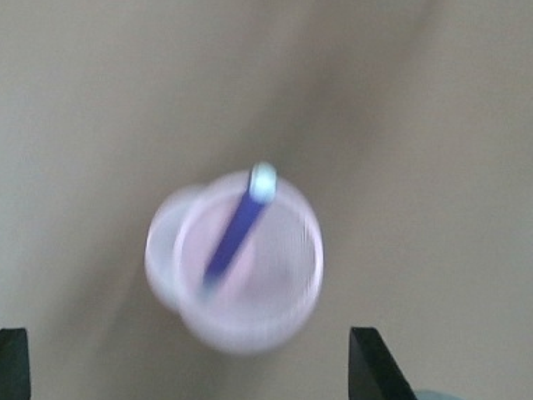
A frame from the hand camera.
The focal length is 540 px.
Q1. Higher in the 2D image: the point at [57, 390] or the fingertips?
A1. In the 2D image, the fingertips appear higher than the point at [57, 390].

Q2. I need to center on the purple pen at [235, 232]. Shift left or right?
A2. Looks like right.

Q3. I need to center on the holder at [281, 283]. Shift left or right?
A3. Looks like right.

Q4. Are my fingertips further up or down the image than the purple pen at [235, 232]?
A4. In the image, the fingertips appear further down.

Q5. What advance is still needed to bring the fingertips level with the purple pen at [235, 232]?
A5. I'd say 15.9 centimeters.

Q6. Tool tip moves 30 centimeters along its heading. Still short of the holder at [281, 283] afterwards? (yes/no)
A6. no

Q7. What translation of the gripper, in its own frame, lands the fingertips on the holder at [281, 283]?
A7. Go 5.2 centimeters to the right, 6.6 centimeters down and 22.5 centimeters forward.

